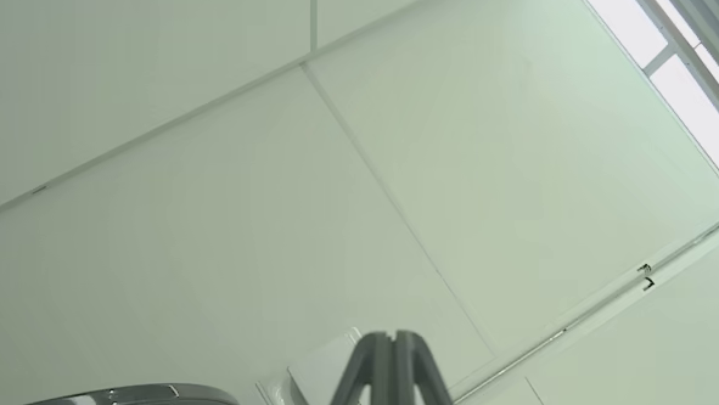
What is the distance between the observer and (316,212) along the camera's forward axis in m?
1.301

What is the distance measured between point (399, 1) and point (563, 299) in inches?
30.88

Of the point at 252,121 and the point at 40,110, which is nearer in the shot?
the point at 40,110

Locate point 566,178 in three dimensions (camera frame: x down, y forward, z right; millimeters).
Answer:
(-56, 1380, 484)

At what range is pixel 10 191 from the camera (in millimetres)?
1250

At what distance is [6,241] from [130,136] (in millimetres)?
336

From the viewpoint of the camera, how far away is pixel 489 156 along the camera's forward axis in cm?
137.8

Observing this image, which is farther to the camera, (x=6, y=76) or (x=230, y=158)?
(x=230, y=158)

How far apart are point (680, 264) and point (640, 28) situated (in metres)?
1.047

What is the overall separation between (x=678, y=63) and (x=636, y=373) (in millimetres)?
1300

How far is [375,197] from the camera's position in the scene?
1.322 meters

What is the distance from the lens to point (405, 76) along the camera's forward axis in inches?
55.88

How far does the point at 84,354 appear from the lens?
46.61 inches

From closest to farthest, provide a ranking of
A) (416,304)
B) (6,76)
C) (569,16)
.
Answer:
(6,76) < (416,304) < (569,16)

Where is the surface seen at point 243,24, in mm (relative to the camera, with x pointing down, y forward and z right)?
(-348, 1210, -226)

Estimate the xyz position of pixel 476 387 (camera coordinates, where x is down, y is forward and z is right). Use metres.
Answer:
(0.389, 1.213, 0.245)

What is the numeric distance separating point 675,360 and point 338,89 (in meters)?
0.972

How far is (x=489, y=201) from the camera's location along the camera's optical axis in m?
1.343

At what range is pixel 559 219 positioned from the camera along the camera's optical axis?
134.6cm

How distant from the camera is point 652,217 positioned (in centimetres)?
137.0

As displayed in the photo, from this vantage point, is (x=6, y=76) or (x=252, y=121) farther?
(x=252, y=121)

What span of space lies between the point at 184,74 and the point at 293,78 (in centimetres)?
25.8

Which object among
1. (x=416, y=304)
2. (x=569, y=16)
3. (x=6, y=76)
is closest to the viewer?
(x=6, y=76)
